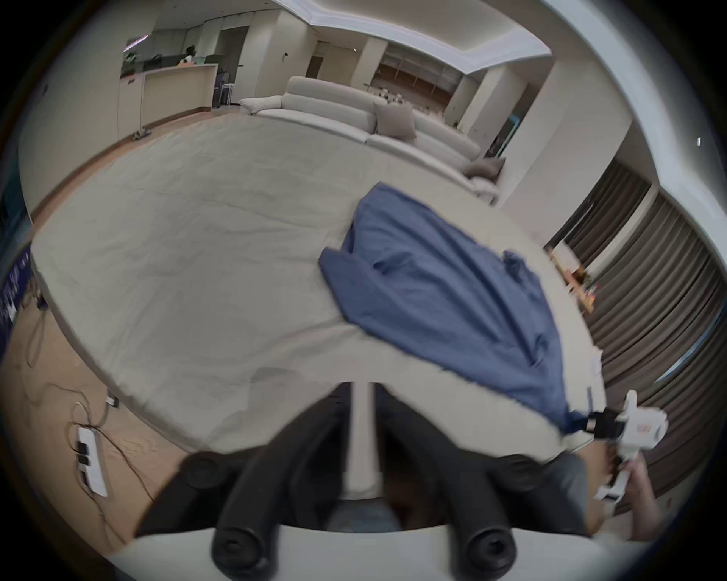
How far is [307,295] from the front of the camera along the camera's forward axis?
0.25m

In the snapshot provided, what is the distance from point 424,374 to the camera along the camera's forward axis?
0.817 ft

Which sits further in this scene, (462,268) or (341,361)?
(462,268)

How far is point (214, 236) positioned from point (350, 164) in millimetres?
482

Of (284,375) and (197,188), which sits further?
(197,188)

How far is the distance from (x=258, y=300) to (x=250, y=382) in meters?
0.09

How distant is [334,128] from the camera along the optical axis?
1540 mm

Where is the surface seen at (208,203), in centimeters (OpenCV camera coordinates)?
(-26.7, -15.2, 28.7)

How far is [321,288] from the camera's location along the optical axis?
0.27 m

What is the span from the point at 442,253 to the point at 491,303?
0.13m

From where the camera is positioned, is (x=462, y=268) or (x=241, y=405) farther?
(x=462, y=268)

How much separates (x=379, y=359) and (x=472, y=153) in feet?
8.76

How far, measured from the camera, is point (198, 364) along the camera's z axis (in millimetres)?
160

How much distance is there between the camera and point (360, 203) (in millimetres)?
410

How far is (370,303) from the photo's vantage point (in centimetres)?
26.9

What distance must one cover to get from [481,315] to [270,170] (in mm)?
525

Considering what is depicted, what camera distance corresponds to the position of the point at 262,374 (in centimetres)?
18.3

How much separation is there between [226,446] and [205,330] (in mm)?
116

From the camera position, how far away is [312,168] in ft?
1.56

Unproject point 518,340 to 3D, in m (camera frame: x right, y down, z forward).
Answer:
(0.299, 0.094, 0.337)

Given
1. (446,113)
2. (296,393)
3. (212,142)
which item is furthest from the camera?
(446,113)

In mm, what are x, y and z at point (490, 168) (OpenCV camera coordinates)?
(1247, -1212, 1655)

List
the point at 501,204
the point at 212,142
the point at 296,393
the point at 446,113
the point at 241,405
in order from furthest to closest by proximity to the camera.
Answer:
the point at 446,113, the point at 501,204, the point at 212,142, the point at 296,393, the point at 241,405
